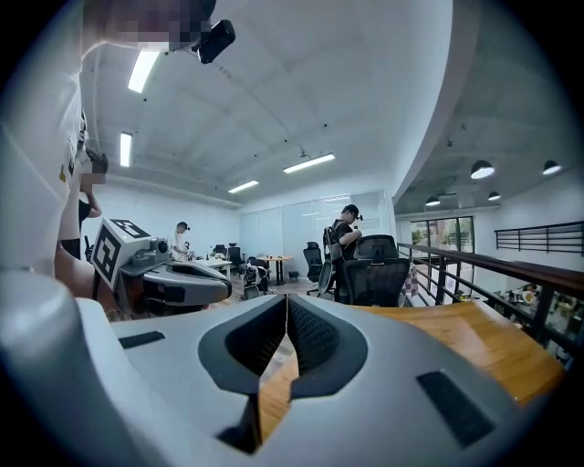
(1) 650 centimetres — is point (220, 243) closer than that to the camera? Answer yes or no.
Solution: yes
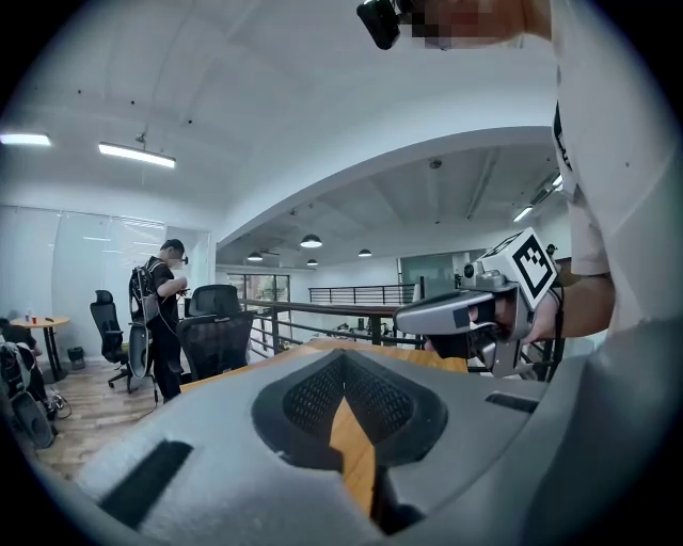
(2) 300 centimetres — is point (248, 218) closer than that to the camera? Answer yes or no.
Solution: yes
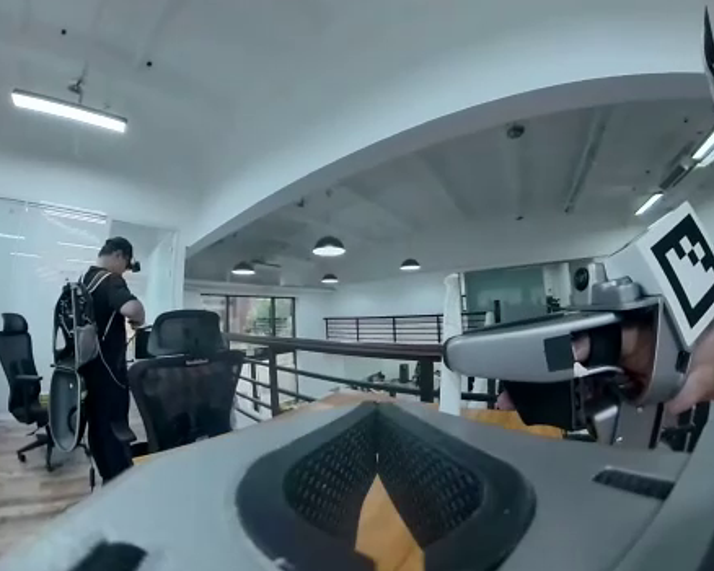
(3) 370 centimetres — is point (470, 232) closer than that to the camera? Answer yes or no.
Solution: no
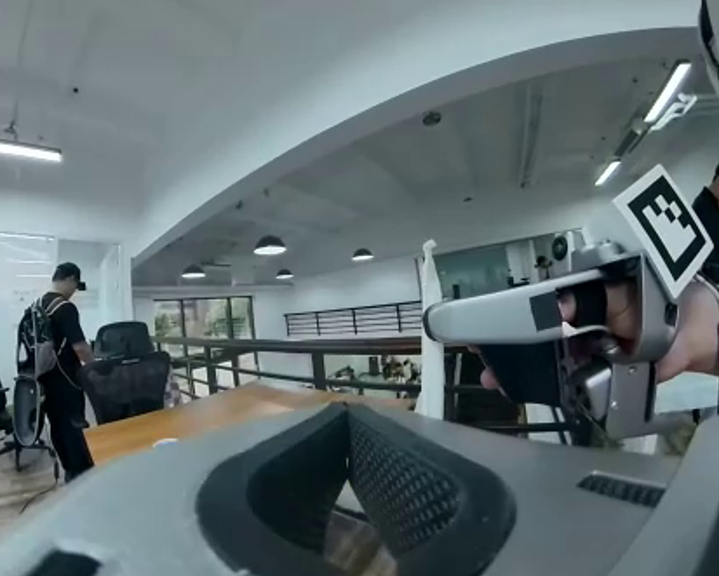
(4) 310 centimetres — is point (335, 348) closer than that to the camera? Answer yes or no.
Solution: yes
